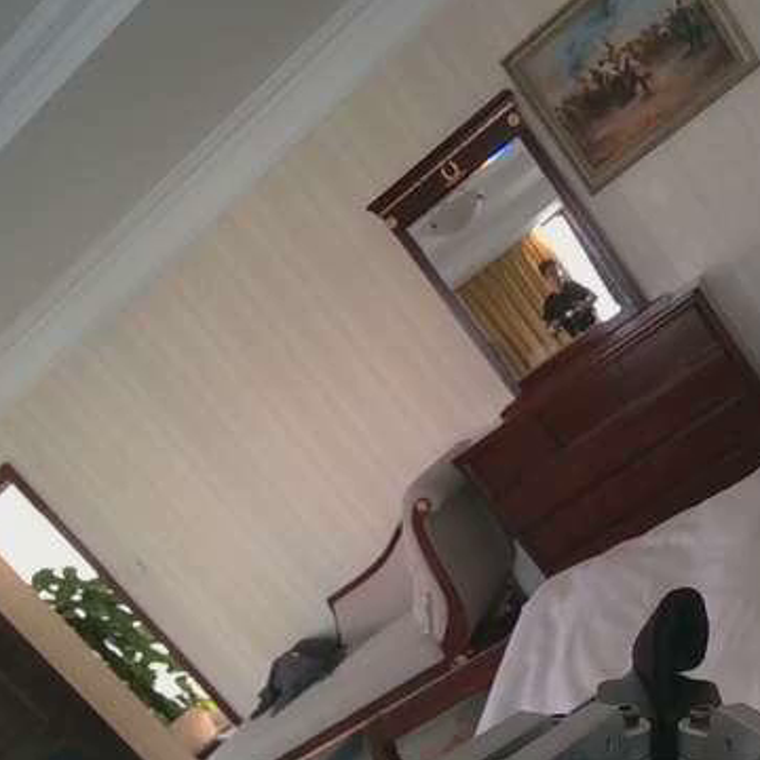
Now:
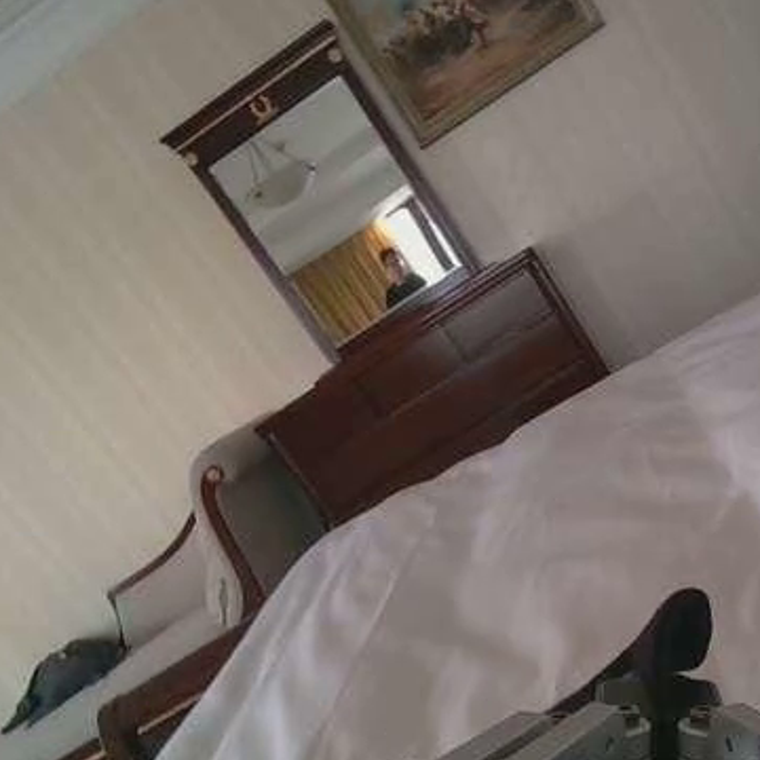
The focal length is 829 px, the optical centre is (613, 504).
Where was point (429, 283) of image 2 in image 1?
[600, 317]
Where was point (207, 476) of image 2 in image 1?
[417, 506]
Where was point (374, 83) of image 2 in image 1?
[548, 138]
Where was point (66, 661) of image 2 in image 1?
[299, 660]
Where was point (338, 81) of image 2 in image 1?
[517, 142]
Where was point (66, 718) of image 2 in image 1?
[304, 710]
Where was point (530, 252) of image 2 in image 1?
[697, 292]
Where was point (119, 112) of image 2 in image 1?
[332, 186]
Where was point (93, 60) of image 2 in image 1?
[311, 143]
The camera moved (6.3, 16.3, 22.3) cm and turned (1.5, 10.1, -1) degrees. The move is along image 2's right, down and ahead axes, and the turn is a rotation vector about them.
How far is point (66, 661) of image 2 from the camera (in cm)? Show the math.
Same point in image 1: (299, 660)
Lens distortion: too large to triangulate
Depth ≈ 329.6 cm
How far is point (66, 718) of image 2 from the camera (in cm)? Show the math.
Same point in image 1: (304, 710)
Lens distortion: too large to triangulate
Depth ≈ 304.0 cm
